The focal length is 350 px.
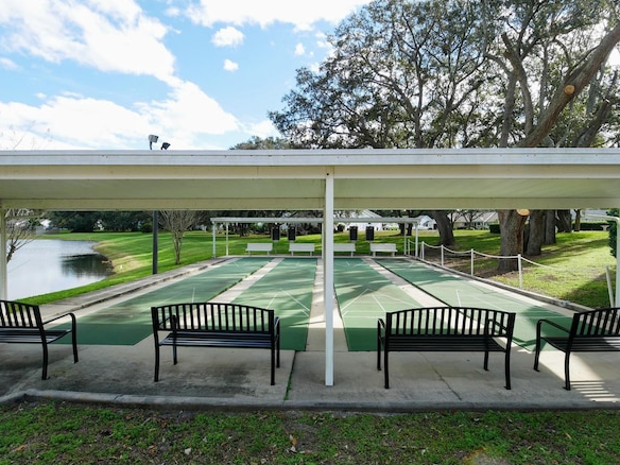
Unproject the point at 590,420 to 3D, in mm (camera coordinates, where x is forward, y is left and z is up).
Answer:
(3231, -2699, -1809)

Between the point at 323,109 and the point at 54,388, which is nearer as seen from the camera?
the point at 54,388

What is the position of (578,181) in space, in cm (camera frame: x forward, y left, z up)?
(452, -355, 68)

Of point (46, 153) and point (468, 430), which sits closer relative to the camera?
point (468, 430)

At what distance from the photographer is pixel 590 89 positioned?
15.7 meters

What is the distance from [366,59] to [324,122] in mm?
4027

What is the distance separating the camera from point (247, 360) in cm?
477

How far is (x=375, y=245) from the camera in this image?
20598 millimetres

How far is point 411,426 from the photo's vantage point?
125 inches

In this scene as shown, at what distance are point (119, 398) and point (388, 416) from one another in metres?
2.75

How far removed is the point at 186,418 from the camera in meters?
3.35

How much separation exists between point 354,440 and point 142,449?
177cm

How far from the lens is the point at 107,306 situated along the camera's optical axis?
8.15m

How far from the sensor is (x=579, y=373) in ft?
13.9

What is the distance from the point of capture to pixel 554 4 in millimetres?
11779

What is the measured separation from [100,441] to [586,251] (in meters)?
19.4

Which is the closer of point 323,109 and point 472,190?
point 472,190

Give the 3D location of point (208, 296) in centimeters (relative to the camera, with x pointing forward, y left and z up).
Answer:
(943, 273, -174)

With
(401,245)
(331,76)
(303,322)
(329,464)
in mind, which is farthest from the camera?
(401,245)

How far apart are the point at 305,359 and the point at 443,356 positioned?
6.57 ft

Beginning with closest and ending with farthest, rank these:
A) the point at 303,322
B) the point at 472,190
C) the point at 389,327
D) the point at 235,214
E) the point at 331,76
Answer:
1. the point at 389,327
2. the point at 472,190
3. the point at 303,322
4. the point at 331,76
5. the point at 235,214

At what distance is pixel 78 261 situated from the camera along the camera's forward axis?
23353 millimetres

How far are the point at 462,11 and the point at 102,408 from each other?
60.8 ft
